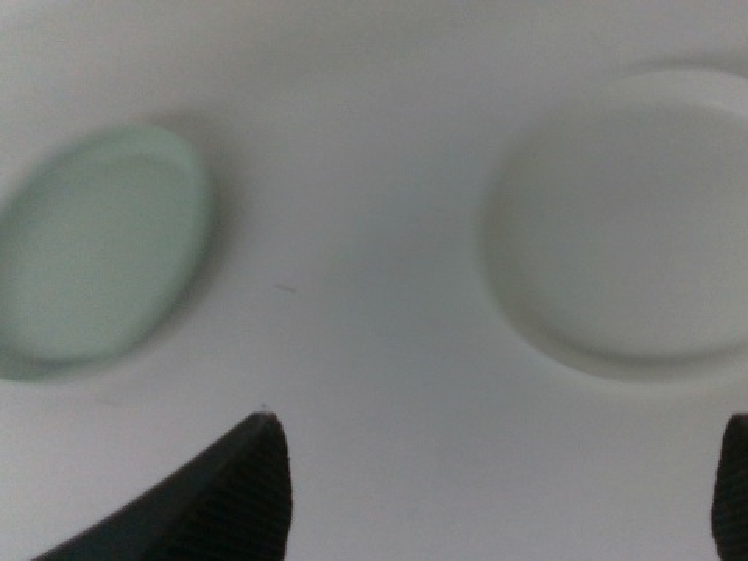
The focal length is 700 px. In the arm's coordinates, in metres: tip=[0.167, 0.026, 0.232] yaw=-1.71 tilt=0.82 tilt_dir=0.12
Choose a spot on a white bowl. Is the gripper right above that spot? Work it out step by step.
White bowl: at (673, 218)
Spot straight below the gripper: (610, 554)
Error right in the image ≈ 0.047 m
Error up in the image ≈ 0.165 m
Image right, in the arm's axes = (cos(yaw), sin(yaw)) = (cos(-1.71), sin(-1.71)) = (-0.139, -0.990)
Image up, in the arm's axes = (-sin(yaw), cos(yaw)) = (0.990, -0.139)
Move = error right · image right + error up · image up = 0.047 · (-0.139, -0.990) + 0.165 · (0.990, -0.139) = (0.157, -0.069) m
Goal = tip + move = (0.167, 0.026) + (0.157, -0.069) = (0.324, -0.043) m
Distance to move = √(0.157² + (-0.069)²) = 0.171 m
Lined up (within 0.02 m)? 0.171 ≥ 0.02, so no
